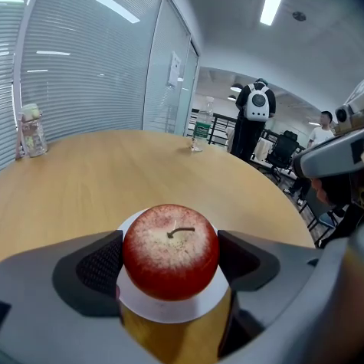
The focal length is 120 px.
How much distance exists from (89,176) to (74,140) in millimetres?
343

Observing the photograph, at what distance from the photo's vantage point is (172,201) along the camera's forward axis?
20.9 cm

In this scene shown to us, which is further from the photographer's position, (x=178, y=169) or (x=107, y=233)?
(x=178, y=169)

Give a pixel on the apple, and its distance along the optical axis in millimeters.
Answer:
(172, 251), 74 millimeters

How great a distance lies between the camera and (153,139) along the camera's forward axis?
51.5cm

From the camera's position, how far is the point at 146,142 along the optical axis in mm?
452

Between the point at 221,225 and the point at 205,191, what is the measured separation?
87 mm

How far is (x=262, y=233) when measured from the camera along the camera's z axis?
7.15 inches

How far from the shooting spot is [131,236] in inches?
3.23

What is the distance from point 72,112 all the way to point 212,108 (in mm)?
754

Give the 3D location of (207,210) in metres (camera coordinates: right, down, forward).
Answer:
(0.047, 0.052, 0.208)

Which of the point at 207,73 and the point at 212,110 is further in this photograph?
the point at 207,73

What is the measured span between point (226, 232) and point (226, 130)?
266.6 cm

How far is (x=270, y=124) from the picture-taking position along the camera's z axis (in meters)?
3.304

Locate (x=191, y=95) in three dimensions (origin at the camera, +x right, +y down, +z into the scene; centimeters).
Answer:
(28.9, -217.1, 248.6)

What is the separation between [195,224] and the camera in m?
0.092

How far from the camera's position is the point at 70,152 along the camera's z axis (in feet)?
0.914

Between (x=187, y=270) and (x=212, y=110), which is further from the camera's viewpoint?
(x=212, y=110)
